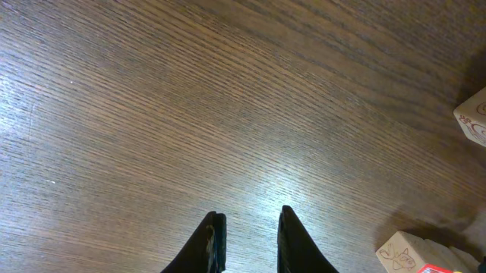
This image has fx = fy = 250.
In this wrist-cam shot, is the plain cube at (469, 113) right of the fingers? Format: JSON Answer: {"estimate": true}
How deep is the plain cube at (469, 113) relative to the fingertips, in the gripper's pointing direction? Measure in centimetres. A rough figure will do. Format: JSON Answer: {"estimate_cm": 6}
